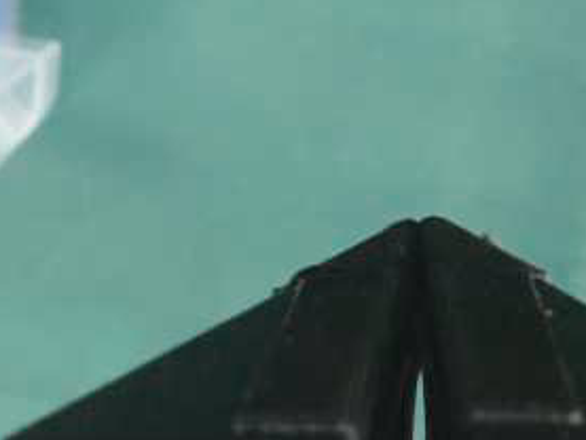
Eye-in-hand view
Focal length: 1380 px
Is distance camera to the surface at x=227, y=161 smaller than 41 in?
Yep
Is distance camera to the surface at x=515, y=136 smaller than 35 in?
Yep
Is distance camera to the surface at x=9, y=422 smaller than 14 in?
Nope
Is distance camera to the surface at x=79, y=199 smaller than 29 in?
Yep
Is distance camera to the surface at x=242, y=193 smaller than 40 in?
Yep
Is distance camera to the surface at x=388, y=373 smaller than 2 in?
Nope
